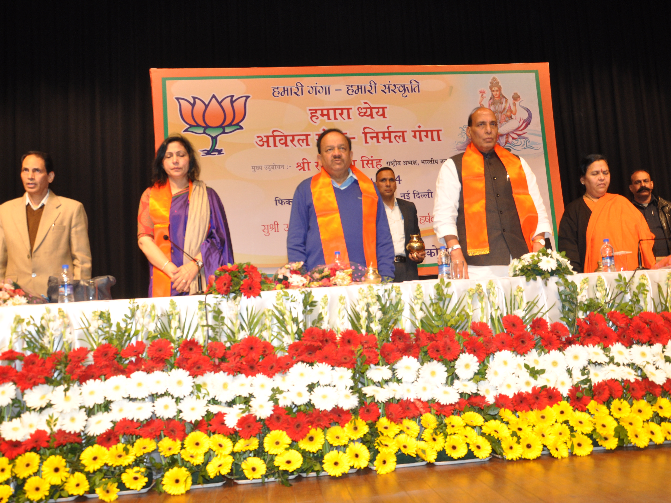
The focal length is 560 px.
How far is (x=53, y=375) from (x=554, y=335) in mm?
1834

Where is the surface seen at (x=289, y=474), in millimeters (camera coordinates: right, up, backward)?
(-163, -784, -1978)

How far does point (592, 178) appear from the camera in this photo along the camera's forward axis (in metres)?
3.54

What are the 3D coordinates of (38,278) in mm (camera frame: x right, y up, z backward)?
(-1629, -147, -3107)

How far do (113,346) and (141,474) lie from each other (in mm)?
445

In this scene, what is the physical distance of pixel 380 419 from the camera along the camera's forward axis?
2.01 metres

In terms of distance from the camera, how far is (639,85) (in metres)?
5.49

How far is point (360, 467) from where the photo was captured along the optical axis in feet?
6.40

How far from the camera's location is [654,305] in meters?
2.36

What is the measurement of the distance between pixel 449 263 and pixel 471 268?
449 millimetres

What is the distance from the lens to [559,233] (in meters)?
3.62

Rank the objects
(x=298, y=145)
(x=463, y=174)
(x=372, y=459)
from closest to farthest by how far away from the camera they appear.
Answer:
(x=372, y=459), (x=463, y=174), (x=298, y=145)

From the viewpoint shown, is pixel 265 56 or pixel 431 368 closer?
pixel 431 368

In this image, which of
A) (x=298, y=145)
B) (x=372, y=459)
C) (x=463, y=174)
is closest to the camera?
(x=372, y=459)

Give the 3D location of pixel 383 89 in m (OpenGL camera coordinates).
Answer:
(0.41, 1.38, -4.81)

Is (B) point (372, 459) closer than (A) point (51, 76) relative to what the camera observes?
Yes

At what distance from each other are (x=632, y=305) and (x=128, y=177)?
394 centimetres

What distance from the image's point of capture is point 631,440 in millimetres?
2085

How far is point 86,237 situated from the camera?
3.23 m

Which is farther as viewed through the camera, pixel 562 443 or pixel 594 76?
pixel 594 76

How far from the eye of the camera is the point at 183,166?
2.94 metres

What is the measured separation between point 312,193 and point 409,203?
1237 millimetres

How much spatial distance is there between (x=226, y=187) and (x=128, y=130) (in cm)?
105
